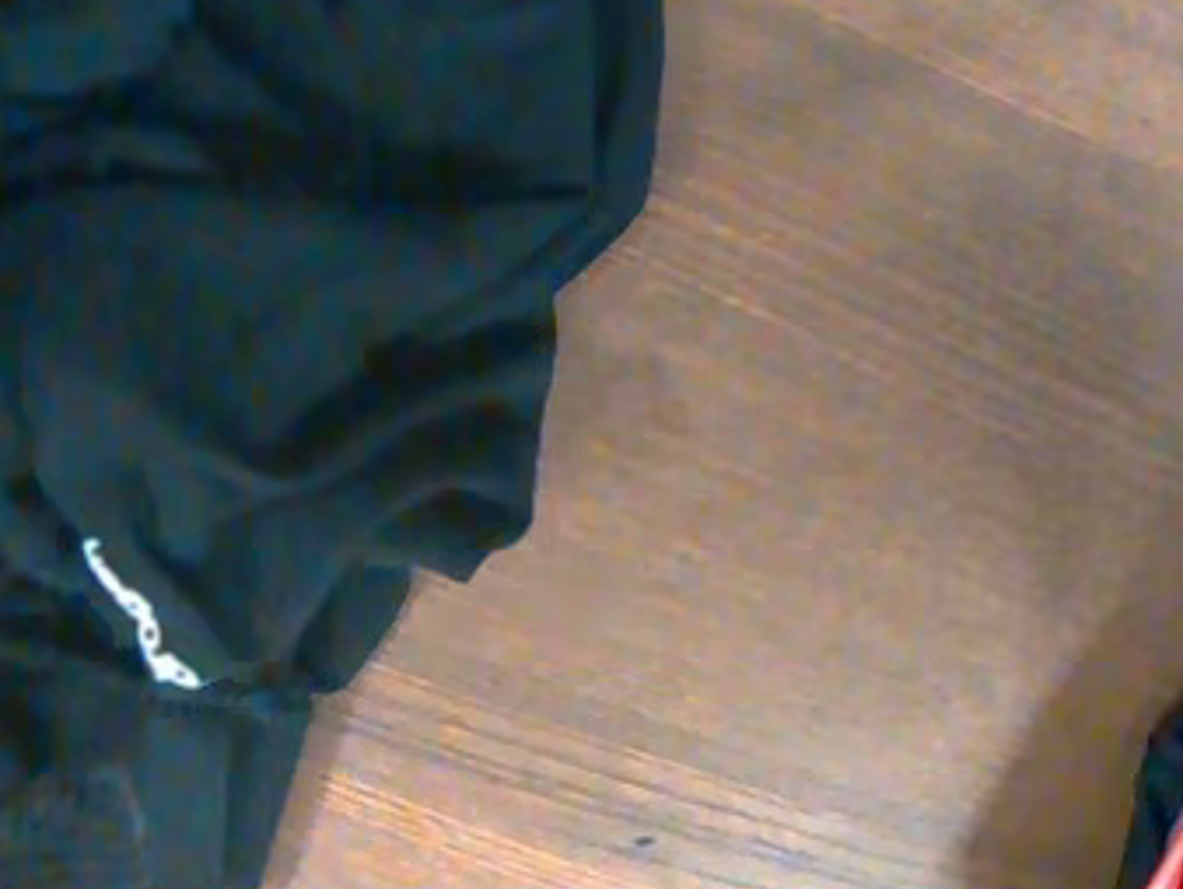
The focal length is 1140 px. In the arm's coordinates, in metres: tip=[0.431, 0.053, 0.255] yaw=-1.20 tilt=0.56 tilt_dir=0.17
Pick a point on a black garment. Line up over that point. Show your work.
Black garment: at (89, 250)
Going straight down, the gripper lands at: (598, 577)
Offset right in the picture ≈ -0.120 m
Offset up in the picture ≈ 0.080 m
Picture right, in the arm's axes = (cos(yaw), sin(yaw)) = (cos(-1.20), sin(-1.20)) = (0.362, -0.932)
Picture up, in the arm's axes = (-sin(yaw), cos(yaw)) = (0.932, 0.362)
Move = offset right * picture right + offset up * picture up = -0.120 * (0.362, -0.932) + 0.080 * (0.932, 0.362) = (0.031, 0.141) m
New position = tip + move = (0.431, 0.053) + (0.031, 0.141) = (0.462, 0.194) m
Length of the move = sqrt(0.031^2 + 0.141^2) = 0.144 m
Lined up already (within 0.02 m)? 0.144 >= 0.02, so no
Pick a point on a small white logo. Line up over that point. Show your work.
Small white logo: at (176, 673)
Going straight down, the gripper lands at: (598, 577)
Offset right in the picture ≈ -0.108 m
Offset up in the picture ≈ -0.021 m
Picture right, in the arm's axes = (cos(yaw), sin(yaw)) = (cos(-1.20), sin(-1.20)) = (0.362, -0.932)
Picture up, in the arm's axes = (-sin(yaw), cos(yaw)) = (0.932, 0.362)
Move = offset right * picture right + offset up * picture up = -0.108 * (0.362, -0.932) + (-0.021) * (0.932, 0.362) = (-0.059, 0.093) m
New position = tip + move = (0.431, 0.053) + (-0.059, 0.093) = (0.372, 0.146) m
Length of the move = sqrt((-0.059)^2 + 0.093^2) = 0.110 m
Lined up already (within 0.02 m)? 0.110 >= 0.02, so no
